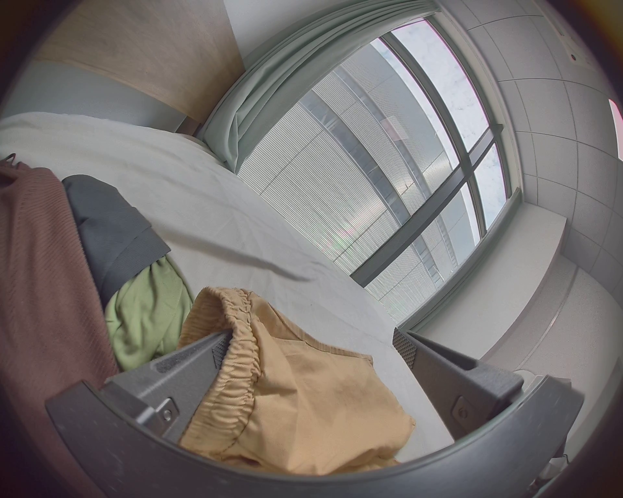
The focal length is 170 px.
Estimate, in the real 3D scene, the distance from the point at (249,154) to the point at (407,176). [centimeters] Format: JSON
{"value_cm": 118.1}

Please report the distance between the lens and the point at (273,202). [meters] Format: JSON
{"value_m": 1.036}

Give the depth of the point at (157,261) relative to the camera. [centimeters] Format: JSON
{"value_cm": 13.8}

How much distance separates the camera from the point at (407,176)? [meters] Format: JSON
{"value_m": 1.179}

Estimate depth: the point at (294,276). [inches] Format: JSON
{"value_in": 18.2}

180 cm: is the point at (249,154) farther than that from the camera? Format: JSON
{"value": false}

